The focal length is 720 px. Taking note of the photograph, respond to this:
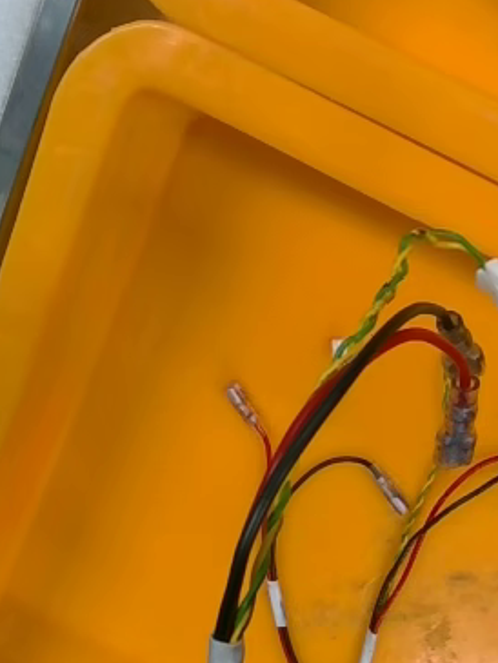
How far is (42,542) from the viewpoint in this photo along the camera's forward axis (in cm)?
29.9

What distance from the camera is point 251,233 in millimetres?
249

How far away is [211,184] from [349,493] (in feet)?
0.403

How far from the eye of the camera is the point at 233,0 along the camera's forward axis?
168 mm

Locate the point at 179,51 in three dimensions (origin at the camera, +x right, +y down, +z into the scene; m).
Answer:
(-0.017, -0.065, 0.173)

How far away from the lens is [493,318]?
24.3 centimetres

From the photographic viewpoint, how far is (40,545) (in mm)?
299

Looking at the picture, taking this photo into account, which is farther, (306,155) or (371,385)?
(371,385)

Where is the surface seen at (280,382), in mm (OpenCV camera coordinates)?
(11, 19, 260)

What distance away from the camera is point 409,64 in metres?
0.168

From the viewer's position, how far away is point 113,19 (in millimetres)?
236

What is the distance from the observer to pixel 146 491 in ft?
0.925

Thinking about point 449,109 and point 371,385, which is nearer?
point 449,109

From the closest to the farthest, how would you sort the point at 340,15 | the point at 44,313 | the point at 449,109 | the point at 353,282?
the point at 449,109
the point at 44,313
the point at 340,15
the point at 353,282

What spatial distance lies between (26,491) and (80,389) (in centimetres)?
5.0

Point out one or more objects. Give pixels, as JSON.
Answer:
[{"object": "yellow bin", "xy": [8, 540]}]

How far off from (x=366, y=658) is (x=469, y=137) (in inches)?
8.26

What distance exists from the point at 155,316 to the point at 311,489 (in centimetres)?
8.7
